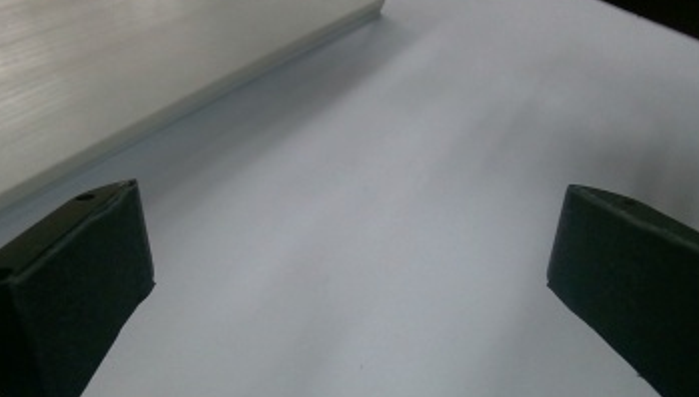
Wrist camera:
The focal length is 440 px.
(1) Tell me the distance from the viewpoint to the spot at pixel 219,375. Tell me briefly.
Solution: About 16.7 cm from the camera.
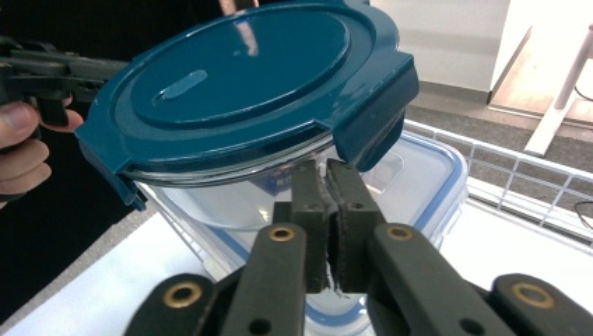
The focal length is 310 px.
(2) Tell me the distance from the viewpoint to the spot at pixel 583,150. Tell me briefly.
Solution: About 126.6 cm from the camera.
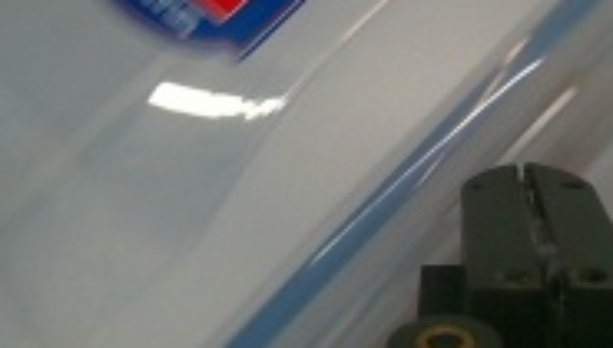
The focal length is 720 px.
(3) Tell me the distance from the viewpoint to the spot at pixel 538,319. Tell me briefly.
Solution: About 7.5 cm from the camera.
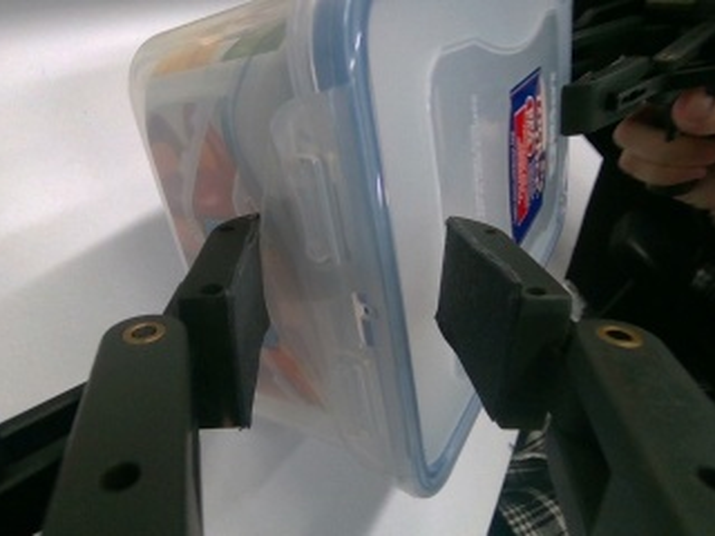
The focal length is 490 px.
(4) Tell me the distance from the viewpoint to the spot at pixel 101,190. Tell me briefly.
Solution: About 15.7 cm from the camera.
